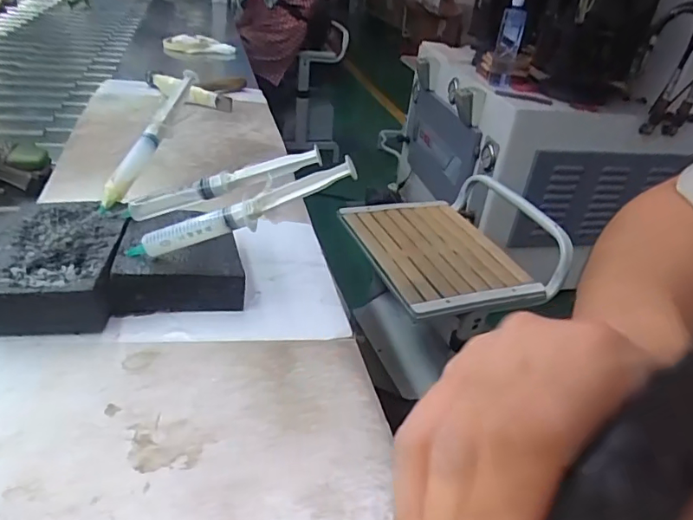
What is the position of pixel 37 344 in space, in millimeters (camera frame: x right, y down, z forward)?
(-193, 53, 330)

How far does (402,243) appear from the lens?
103.9 cm

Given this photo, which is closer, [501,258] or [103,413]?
[103,413]

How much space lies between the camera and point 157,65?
3.782ft

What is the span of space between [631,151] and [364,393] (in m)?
1.449

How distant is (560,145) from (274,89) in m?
1.547

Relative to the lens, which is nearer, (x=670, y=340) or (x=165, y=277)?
(x=670, y=340)

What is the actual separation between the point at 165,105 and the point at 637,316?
1.346 feet

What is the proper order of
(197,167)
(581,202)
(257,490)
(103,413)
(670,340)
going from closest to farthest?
1. (670,340)
2. (257,490)
3. (103,413)
4. (197,167)
5. (581,202)

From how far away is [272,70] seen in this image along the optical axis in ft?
7.722

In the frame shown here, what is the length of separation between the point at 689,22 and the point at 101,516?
1.569 metres

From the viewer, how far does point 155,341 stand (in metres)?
0.345

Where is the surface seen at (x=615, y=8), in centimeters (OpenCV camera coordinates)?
(68.8, -64.3, 129.9)

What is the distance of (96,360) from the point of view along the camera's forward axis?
1.066ft

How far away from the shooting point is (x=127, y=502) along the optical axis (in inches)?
9.89

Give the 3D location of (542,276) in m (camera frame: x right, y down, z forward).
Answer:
(0.627, 0.054, 1.629)

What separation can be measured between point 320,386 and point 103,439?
0.123 m

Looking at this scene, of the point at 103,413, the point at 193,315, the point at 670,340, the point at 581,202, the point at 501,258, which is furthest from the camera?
the point at 581,202

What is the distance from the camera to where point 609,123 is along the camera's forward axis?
1.431 metres

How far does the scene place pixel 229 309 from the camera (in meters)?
0.378

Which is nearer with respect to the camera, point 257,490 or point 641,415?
point 641,415

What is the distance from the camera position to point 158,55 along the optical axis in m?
1.143

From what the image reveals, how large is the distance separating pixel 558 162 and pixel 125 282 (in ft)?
4.445
